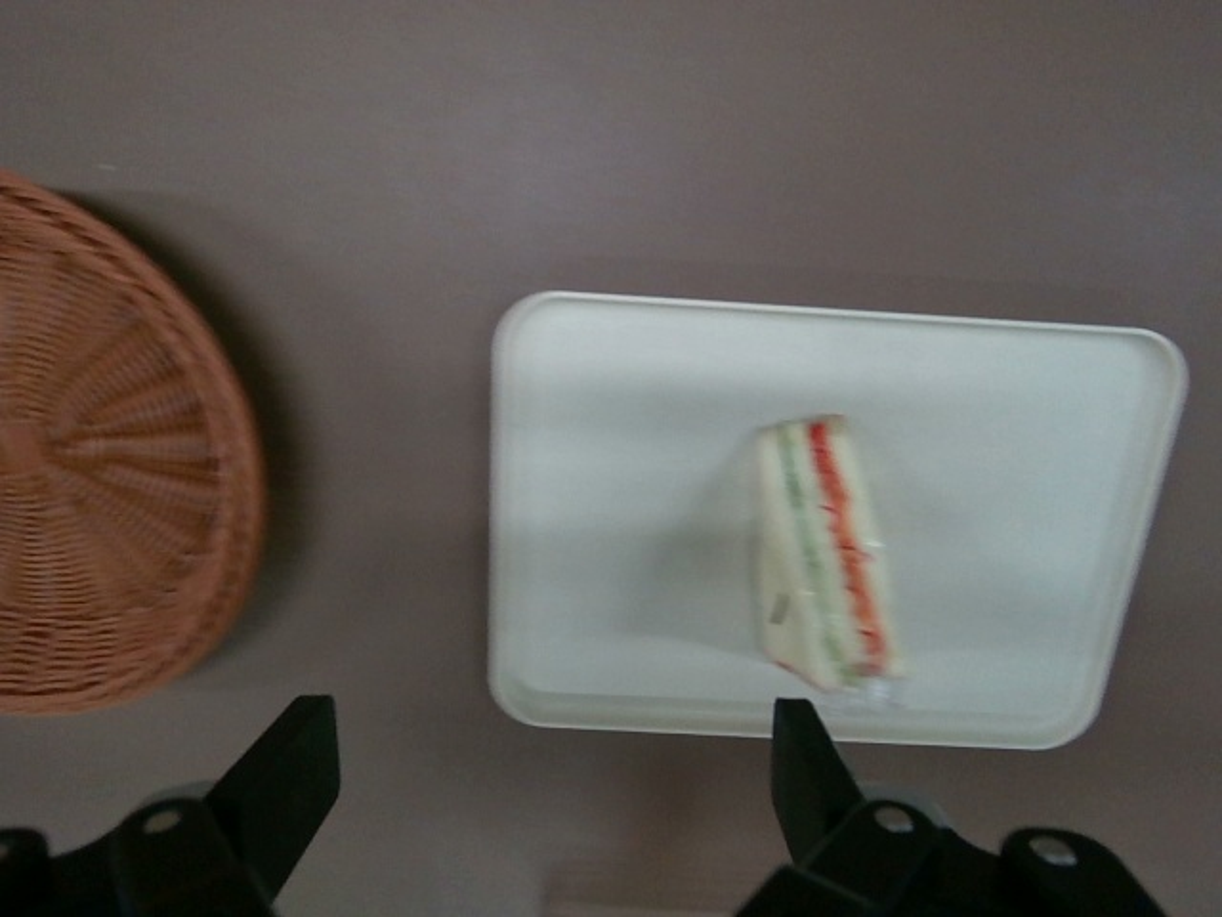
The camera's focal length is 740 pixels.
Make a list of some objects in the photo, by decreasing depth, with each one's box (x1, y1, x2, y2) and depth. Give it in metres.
- white plastic tray: [491, 292, 1186, 747]; 0.428 m
- brown wicker basket: [0, 172, 265, 713]; 0.419 m

